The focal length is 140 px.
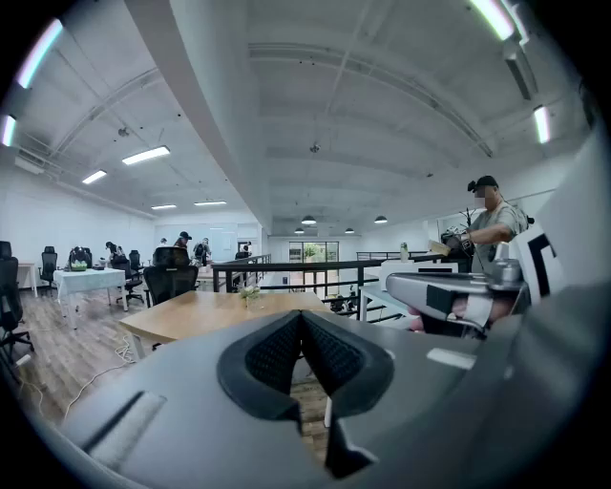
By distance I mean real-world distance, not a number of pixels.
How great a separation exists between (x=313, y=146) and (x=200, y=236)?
217.81 inches

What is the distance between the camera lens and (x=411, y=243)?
543.9 centimetres

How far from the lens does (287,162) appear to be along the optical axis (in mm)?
3944

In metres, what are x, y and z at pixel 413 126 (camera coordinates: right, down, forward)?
(2.473, -2.599, 2.223)

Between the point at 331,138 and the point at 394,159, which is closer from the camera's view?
the point at 331,138

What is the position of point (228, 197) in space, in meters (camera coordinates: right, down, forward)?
(-3.115, -1.873, 5.459)

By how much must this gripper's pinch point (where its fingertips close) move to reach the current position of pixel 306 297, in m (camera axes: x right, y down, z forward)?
(0.021, 0.420, 1.071)

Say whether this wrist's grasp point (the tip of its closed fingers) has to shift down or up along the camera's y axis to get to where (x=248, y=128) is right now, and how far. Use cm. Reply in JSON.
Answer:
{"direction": "up", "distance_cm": 181.3}

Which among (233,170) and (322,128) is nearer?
(233,170)

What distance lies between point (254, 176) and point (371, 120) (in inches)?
107.94

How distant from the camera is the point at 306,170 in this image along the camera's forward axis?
4.40 metres

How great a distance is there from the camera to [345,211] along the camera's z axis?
23.076 ft

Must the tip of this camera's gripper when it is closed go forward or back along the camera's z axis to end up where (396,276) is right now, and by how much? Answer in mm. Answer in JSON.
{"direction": "forward", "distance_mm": 22}

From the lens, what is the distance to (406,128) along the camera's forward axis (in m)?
2.34

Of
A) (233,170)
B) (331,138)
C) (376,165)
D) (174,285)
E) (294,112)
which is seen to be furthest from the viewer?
(376,165)

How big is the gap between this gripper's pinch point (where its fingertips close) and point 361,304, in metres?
1.56

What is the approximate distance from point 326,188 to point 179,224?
6.32 m

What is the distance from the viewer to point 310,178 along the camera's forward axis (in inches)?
190.85

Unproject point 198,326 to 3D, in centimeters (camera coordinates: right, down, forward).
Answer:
(-55.0, 44.0, 58.9)

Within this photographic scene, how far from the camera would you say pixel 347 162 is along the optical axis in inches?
155.16

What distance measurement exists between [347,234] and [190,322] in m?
7.02

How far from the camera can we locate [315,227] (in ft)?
22.34

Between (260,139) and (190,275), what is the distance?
9.992ft

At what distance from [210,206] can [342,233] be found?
615.2cm

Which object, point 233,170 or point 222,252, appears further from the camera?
point 222,252

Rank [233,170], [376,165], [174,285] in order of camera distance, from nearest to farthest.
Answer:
[174,285], [233,170], [376,165]

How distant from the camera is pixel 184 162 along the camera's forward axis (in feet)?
10.63
